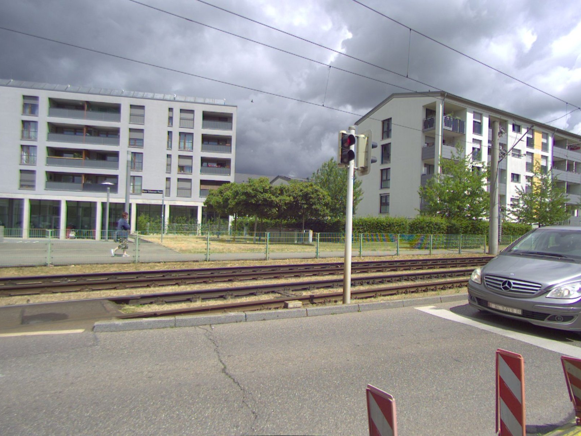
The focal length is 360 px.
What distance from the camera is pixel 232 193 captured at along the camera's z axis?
22729 mm

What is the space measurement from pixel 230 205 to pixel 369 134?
1910 cm

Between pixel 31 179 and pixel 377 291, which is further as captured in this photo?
pixel 31 179

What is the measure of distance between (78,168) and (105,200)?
6574 millimetres

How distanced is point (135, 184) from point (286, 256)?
34.6 meters

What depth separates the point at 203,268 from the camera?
11266 mm

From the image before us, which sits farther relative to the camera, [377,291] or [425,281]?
[425,281]

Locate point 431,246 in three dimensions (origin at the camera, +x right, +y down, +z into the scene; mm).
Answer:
(9332, 1849, 23871)

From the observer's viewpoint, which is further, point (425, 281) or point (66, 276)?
point (425, 281)

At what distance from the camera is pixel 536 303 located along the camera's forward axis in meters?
5.12

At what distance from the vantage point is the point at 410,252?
749 inches

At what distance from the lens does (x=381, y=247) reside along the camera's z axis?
2209 centimetres

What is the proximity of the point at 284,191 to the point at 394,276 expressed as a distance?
14194mm

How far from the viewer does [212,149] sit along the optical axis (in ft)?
149

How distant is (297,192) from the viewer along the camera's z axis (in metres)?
23.6

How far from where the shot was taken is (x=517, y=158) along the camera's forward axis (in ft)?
137

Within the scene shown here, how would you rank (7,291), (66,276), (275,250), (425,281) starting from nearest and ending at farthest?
(7,291), (66,276), (425,281), (275,250)

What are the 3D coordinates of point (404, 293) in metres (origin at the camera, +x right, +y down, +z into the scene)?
(2.61, 1.66, 8.21)

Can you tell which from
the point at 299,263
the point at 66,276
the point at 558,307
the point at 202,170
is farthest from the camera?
the point at 202,170

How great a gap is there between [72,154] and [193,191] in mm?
14660

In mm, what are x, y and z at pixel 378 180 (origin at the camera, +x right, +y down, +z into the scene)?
(10218, -4191, 41788)

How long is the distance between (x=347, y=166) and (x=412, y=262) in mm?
11063

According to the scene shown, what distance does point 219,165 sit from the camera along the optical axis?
48.2 metres
